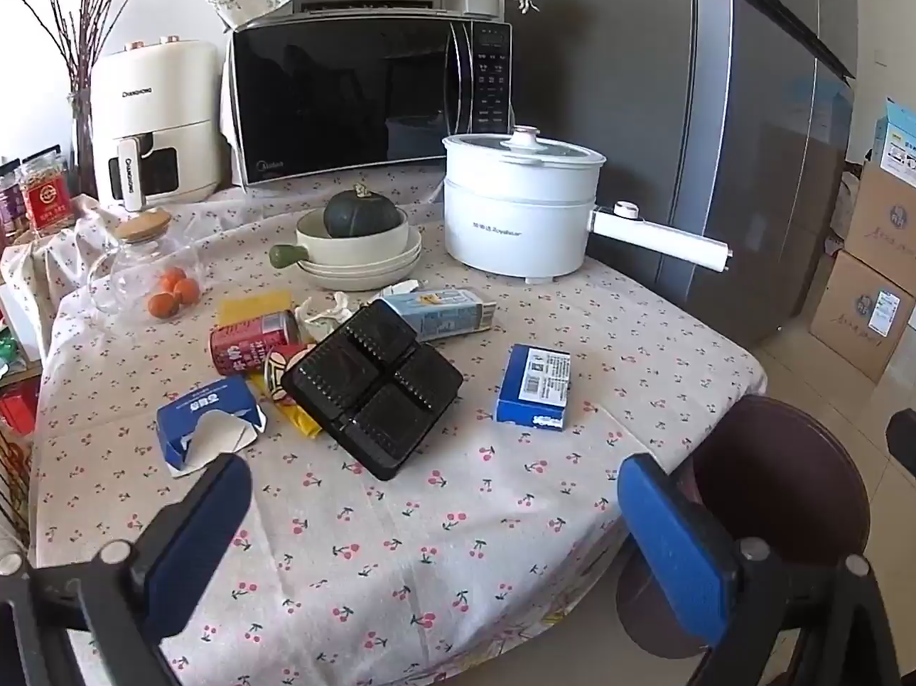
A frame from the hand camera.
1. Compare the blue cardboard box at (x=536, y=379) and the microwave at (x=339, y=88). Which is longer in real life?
microwave
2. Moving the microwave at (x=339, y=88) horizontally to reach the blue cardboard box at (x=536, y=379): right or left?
right
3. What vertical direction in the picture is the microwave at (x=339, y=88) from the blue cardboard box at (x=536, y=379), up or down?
up
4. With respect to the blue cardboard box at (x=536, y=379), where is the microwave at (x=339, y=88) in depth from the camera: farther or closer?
farther
